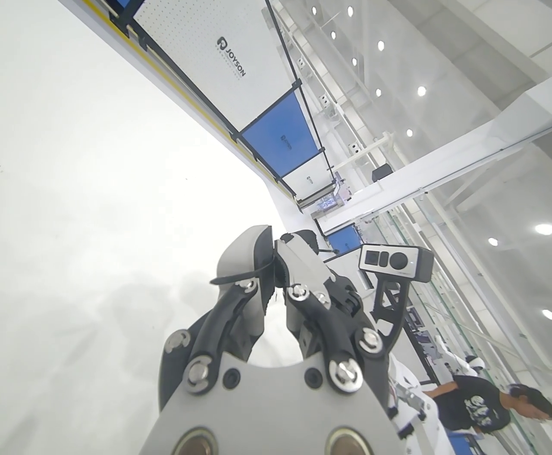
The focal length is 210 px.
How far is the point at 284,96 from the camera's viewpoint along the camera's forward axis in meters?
2.076

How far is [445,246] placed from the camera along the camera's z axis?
3984 millimetres

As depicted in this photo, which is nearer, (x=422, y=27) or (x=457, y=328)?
(x=422, y=27)

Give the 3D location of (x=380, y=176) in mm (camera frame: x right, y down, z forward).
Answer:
(1992, -1166, 3540)

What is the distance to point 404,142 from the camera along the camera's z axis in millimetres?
4003

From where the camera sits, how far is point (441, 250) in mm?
4168

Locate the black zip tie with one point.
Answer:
(241, 275)

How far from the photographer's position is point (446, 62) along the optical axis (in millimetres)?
2612

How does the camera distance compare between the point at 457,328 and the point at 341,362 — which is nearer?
the point at 341,362

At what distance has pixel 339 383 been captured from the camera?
5.7 cm

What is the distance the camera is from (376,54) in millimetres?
3632

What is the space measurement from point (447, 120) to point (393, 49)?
1.596 meters

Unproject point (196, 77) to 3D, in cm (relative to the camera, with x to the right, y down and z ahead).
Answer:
(-63.0, -138.2, 164.1)

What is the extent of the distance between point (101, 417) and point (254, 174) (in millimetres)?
649

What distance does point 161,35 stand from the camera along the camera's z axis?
4.309ft

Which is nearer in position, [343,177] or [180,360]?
[180,360]

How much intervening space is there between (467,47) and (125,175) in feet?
13.631

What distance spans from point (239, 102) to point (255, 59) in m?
0.398
